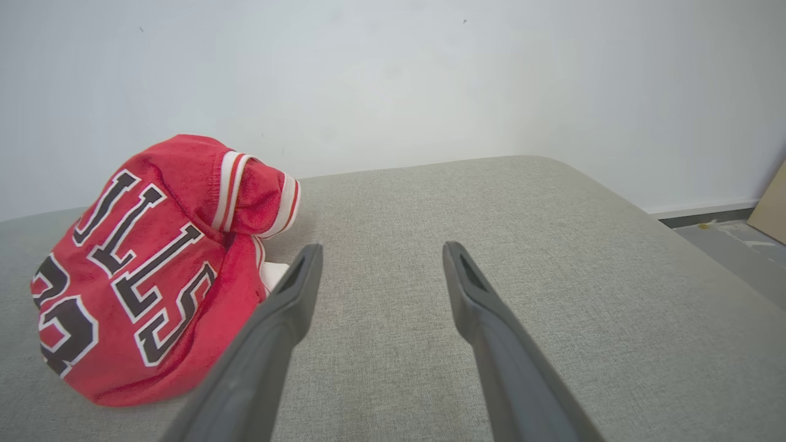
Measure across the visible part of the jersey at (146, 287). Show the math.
Actual span ≈ 19.6 cm
Opposite edges: (71, 386), (249, 155)
Span in the image = sqrt((249 - 71)^2 + (386 - 155)^2) = 292 px
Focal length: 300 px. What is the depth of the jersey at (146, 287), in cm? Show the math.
Distance from the camera = focal length * actual span / span in the image = 300 * 19.6 / 292 = 20.1 cm
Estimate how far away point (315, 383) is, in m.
0.199
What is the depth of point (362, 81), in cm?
57.5
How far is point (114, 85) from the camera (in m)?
0.533
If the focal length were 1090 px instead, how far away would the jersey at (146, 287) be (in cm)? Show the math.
Distance from the camera = focal length * actual span / span in the image = 1090 * 19.6 / 292 = 73.2 cm
